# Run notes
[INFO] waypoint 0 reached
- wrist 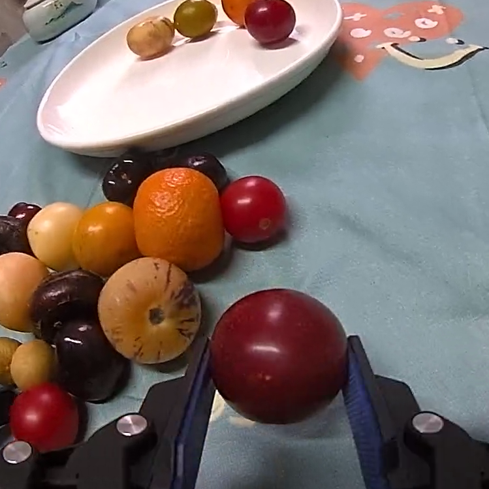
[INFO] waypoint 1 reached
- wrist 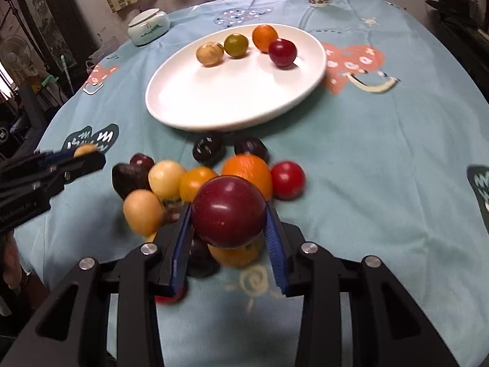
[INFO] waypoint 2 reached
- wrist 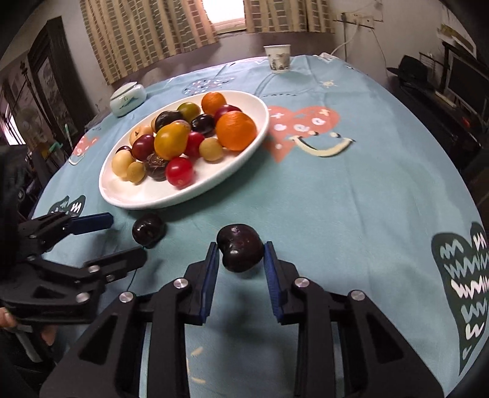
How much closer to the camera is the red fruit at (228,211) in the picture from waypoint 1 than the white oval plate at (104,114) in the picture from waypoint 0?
19.2 cm
